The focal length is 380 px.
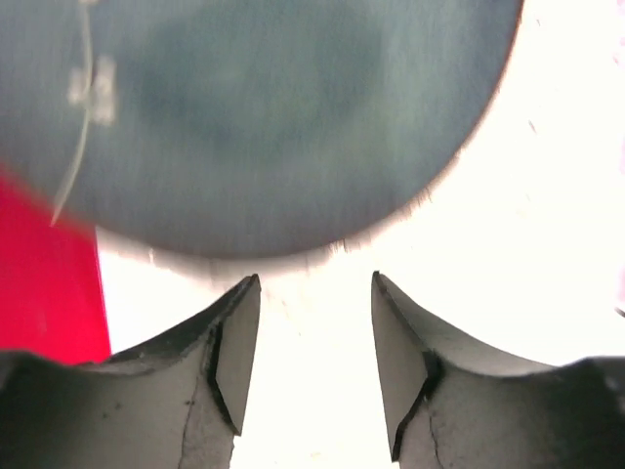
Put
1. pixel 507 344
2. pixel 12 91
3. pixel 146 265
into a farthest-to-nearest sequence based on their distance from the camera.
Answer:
1. pixel 507 344
2. pixel 146 265
3. pixel 12 91

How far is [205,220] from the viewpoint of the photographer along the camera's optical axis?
0.154 metres

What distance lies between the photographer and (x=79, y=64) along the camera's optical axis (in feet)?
0.441

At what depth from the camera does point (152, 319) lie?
17.4cm

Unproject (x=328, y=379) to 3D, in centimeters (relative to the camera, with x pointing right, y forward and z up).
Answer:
(0.6, 21.3, -8.0)

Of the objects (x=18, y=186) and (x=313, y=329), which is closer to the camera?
(x=18, y=186)

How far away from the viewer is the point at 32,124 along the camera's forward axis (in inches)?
5.41

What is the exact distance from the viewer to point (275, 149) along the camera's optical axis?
0.157 meters

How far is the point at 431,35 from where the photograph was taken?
15.6 centimetres

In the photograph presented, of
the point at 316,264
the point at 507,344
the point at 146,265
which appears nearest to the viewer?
the point at 146,265

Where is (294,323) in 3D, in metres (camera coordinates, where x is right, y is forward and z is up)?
(-0.012, 0.195, -0.045)

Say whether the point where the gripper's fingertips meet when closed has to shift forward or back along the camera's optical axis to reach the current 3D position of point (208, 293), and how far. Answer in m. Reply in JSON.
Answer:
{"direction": "forward", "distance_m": 0.028}

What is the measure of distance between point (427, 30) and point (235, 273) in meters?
0.133

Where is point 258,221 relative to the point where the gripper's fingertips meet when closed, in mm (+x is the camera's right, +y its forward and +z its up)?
(-23, 6, 25)

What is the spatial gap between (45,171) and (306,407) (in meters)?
0.171

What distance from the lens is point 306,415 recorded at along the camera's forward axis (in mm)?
217

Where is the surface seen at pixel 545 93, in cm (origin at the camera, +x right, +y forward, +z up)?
(11.6, 19.3, 7.3)

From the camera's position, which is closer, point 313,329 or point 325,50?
point 325,50

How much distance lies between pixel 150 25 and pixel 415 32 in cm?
10.2

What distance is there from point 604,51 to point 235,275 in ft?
0.715

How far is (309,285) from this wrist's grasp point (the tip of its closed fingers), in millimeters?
42

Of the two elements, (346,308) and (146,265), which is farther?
(346,308)

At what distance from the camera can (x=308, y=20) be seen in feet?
0.482

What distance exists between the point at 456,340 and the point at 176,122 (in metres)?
0.125

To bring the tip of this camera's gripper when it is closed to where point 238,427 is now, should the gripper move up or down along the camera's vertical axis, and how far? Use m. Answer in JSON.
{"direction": "down", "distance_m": 0.037}

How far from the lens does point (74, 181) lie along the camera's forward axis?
146 millimetres

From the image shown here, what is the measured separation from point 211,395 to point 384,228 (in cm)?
12.9
